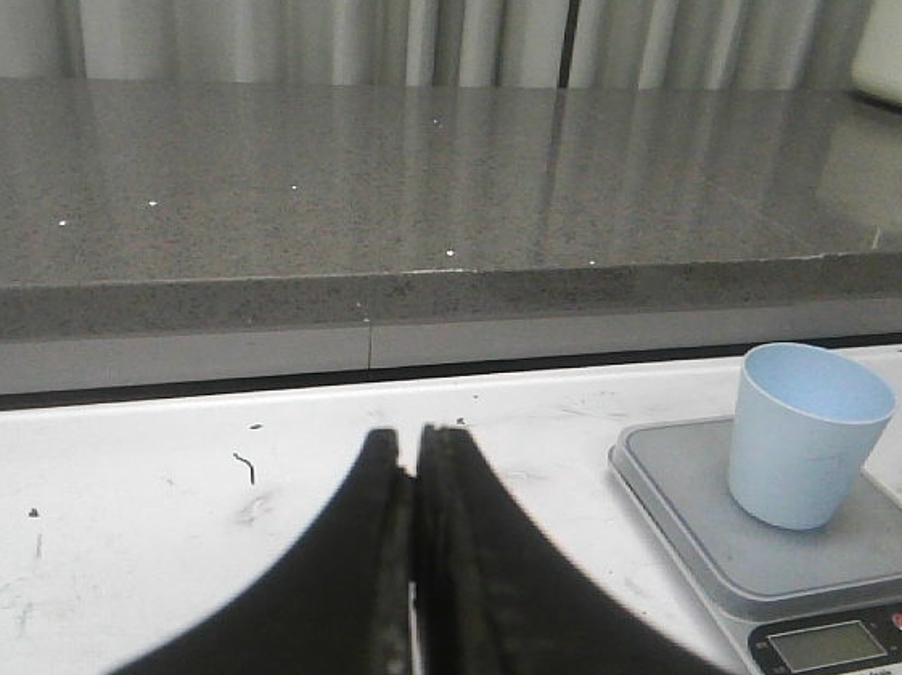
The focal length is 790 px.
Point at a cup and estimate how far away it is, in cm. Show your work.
Pixel: (804, 449)
Edges: (753, 514), (835, 352)
Span in pixels = sqrt((835 - 753)^2 + (514 - 352)^2) = 182 px
Physical span ≈ 10.2 cm
Distance = focal length * physical span / span in pixels = 790 * 10.2 / 182 = 44.3 cm
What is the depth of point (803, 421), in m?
0.398
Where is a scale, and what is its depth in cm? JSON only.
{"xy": [827, 609], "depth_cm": 41.0}
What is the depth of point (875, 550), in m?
0.433
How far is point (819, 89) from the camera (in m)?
1.298
